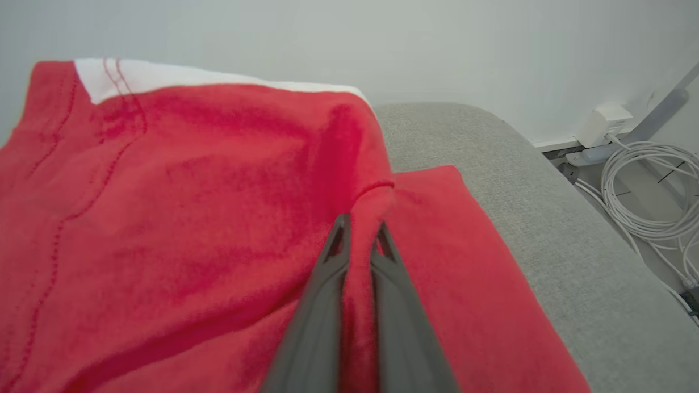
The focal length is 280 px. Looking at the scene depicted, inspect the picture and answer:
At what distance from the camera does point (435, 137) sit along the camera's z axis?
0.774ft

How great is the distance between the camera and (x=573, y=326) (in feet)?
0.487

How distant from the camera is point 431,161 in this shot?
8.53 inches

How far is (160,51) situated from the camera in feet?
0.906

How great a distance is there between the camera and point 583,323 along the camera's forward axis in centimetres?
14.9

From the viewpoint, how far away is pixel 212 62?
11.71 inches

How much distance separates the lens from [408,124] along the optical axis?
244 millimetres
